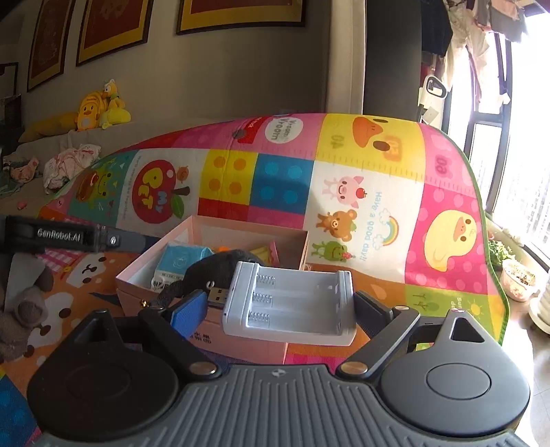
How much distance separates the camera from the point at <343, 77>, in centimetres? 56.8
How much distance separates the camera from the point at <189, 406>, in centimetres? 4.3
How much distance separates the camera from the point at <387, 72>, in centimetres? 75.1
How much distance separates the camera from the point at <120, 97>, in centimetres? 121.8
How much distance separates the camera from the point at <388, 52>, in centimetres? 71.1
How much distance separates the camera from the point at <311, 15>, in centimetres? 93.5
